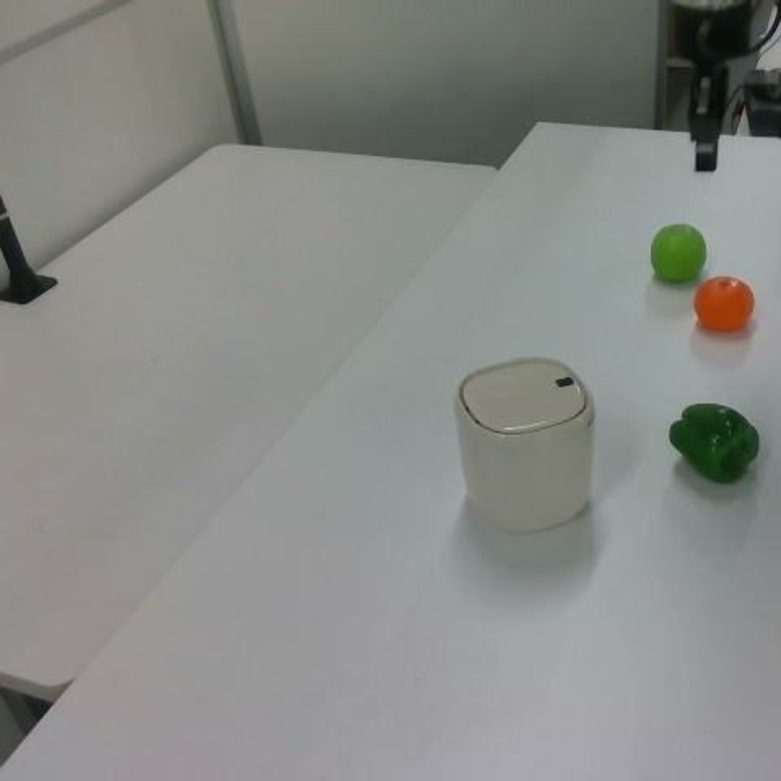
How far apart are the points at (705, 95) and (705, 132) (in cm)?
5.0
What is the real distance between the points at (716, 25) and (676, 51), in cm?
5.3
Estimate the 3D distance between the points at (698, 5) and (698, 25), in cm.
1.7
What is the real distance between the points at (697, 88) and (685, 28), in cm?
5.8
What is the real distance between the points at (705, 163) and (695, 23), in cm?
15.6
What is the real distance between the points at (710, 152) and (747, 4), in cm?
15.0
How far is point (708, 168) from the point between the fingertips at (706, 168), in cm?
1.4
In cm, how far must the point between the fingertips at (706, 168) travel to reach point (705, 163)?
1.7
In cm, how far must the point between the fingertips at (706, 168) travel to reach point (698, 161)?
2.1
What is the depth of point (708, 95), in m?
0.972
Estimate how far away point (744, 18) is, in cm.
94.4
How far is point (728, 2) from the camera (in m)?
0.933
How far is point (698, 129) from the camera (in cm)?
99.7
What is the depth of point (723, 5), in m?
0.933
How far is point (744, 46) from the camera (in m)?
0.962
